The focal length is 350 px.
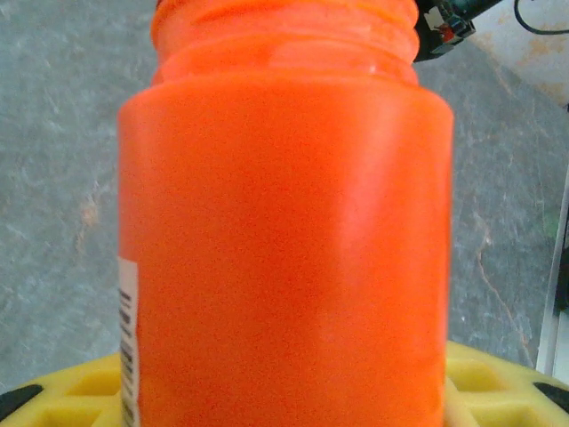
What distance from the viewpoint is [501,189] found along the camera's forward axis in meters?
0.39

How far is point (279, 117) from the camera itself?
4.5 cm

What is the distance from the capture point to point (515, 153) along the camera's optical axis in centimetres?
43.4

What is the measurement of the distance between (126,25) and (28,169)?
0.18 m

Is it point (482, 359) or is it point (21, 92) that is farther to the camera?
point (21, 92)

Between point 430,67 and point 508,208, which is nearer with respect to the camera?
point 508,208

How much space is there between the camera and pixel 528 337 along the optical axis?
1.019 feet

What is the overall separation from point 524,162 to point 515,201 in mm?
75

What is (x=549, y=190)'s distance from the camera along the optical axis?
42.0 centimetres

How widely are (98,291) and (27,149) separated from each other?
0.12 metres

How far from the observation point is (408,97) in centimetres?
5.0

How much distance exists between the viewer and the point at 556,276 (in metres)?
0.36

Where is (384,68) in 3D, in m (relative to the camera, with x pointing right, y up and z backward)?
(0.017, 0.023, -0.055)

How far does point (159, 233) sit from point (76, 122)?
0.890 feet

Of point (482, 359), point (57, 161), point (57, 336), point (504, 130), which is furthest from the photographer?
point (504, 130)

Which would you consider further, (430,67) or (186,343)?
(430,67)

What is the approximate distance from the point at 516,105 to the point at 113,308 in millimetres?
556

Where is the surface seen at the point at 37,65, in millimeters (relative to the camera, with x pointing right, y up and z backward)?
(-197, 121, -281)

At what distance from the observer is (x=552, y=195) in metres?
0.42

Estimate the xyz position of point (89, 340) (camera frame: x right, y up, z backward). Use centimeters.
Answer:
(-11.5, -7.6, -20.8)

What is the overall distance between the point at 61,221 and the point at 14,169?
2.01 inches

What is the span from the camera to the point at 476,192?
378mm

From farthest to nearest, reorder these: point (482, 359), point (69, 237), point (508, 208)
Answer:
point (508, 208), point (69, 237), point (482, 359)
